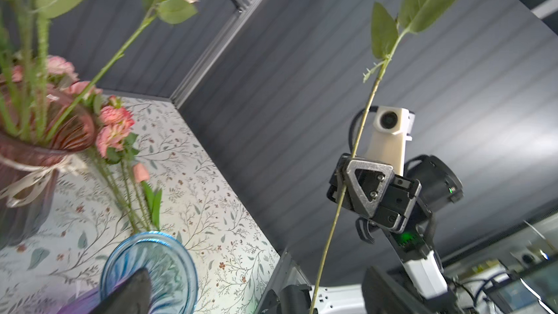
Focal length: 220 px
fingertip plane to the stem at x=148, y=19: 11.7 inches.
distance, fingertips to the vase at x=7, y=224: 14.3 inches.
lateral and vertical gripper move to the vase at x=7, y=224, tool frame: 12.2 inches to the left, then 4.3 inches down.
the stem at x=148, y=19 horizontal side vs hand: Left.
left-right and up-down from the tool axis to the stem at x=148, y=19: 5.8 inches to the left, then 4.1 inches up.
